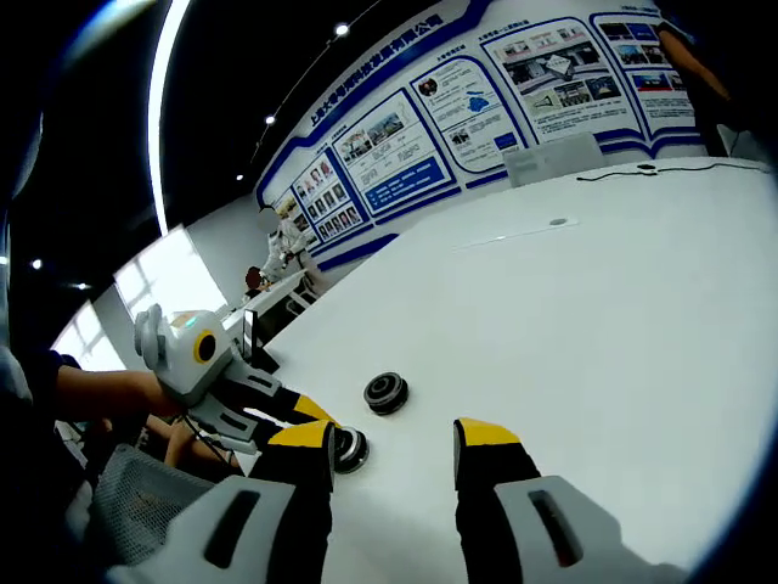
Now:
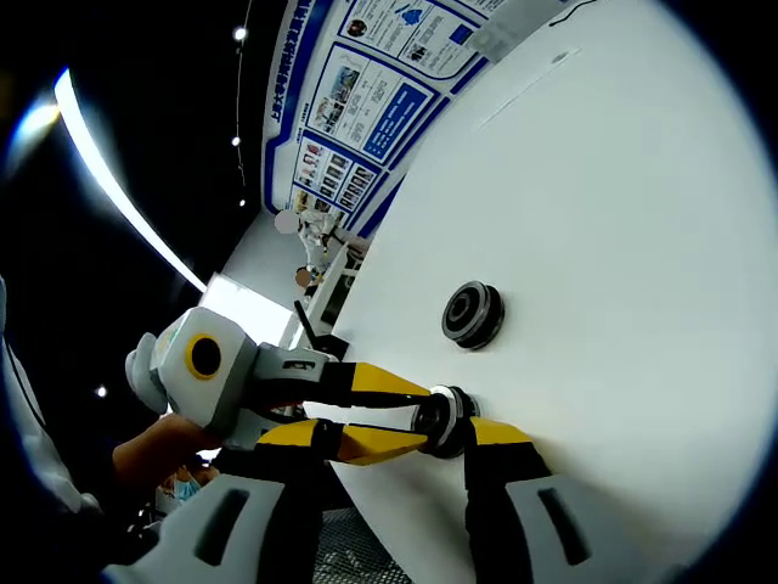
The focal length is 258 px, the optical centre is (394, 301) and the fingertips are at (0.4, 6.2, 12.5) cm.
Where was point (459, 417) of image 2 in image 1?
[355, 450]
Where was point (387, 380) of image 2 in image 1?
[317, 411]
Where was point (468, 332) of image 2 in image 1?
[379, 402]
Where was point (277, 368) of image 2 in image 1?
[243, 376]
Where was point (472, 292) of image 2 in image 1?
[391, 379]
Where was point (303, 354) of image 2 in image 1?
[264, 375]
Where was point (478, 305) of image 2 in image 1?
[392, 389]
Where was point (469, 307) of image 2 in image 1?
[386, 388]
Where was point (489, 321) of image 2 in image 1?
[394, 401]
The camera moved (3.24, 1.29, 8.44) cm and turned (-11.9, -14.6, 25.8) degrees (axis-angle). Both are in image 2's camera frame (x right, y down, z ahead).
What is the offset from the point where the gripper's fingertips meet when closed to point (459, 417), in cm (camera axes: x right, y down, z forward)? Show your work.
Same point in image 1: (355, 450)
Lens distortion: too large to triangulate
Depth ~ 12.1 cm
Right of the camera ~ 3.4 cm
Down from the camera ~ 6.0 cm
From the fingertips = (right, down, depth) - fingertips = (3.4, 6.0, 12.1) - (0.4, 6.2, 12.5) = (3.0, -0.2, -0.4) cm
Between the fingers? maybe
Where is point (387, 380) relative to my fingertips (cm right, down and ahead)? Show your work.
Same point in image 1: (317, 411)
Lens distortion: small
With the camera's turn undone = (317, 411) rotated by (11.9, 14.6, -25.8) degrees = (425, 358)
Parallax in x = 425 - 387 = 38 px
Pixels from centre = 425 - 394 = 31 px
Depth = (focal length * move right - pixels from centre * move ahead) / parallax = (258 * 3.24 - 31 * 8.44) / 38 = (835.92 - 261.64) / 38 = 574.28 / 38 = 15.1 cm
Right of the camera ~ -0.4 cm
Down from the camera ~ 4.8 cm
From the fingertips = (right, down, depth) - fingertips = (-0.4, 4.8, 15.1) - (0.4, 6.2, 12.5) = (-0.8, -1.4, 2.6) cm
Between the fingers? no
